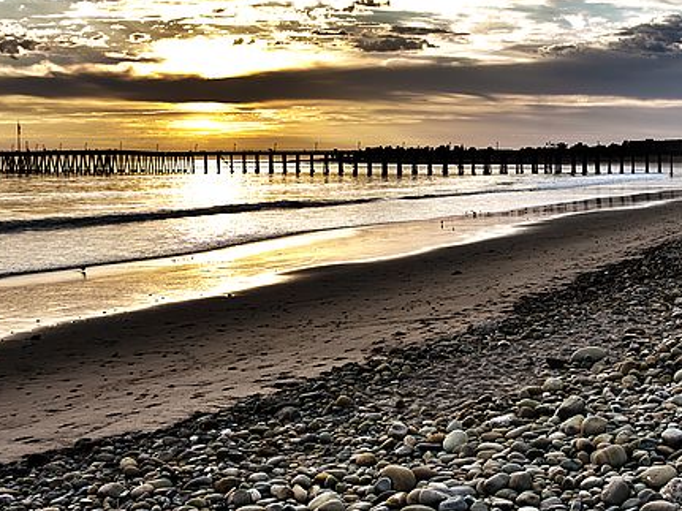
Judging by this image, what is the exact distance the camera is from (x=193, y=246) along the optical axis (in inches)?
982

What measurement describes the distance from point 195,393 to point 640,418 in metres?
4.28

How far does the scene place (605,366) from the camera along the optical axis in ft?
24.2

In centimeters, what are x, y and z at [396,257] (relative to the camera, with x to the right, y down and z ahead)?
(125, 4, 1949)

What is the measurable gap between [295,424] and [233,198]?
5107cm

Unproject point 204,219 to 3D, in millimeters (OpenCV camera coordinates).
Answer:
(-5549, -1475, 36461)

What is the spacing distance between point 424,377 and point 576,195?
45.1 metres

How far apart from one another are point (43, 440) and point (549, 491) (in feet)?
14.0

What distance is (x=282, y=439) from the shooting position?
21.0 feet

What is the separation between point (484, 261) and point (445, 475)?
12.9 metres

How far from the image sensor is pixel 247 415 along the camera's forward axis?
7.16 meters

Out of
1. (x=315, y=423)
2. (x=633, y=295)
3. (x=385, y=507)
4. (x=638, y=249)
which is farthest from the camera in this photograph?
(x=638, y=249)

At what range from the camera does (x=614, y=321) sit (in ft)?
31.4

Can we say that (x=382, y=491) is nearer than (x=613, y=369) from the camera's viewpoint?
Yes

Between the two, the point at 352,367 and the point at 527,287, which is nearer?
the point at 352,367

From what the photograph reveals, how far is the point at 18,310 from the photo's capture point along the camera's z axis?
554 inches

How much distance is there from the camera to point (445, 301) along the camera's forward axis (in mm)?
12812

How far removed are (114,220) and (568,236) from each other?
1970cm

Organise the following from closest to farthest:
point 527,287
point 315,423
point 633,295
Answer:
point 315,423 → point 633,295 → point 527,287

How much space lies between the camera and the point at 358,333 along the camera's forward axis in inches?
427

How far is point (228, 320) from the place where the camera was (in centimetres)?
1237

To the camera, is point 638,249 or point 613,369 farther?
point 638,249

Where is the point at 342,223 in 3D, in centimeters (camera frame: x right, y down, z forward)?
(9, -115, 3241)
